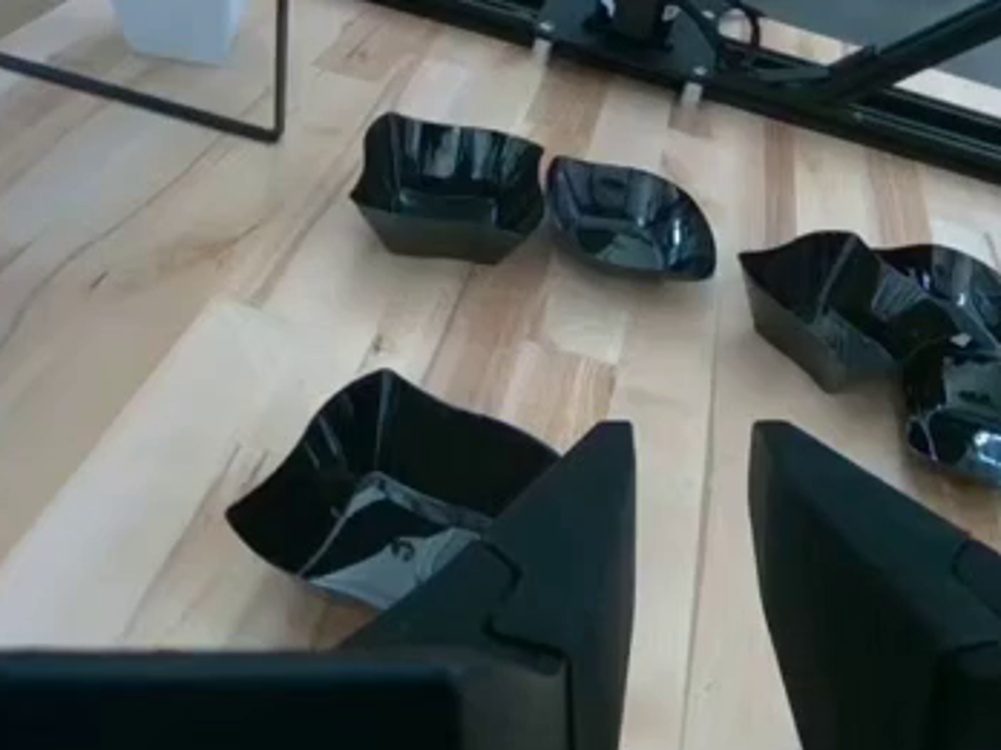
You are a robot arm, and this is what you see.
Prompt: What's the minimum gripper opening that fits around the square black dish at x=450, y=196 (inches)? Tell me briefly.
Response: Something like 3.5in.

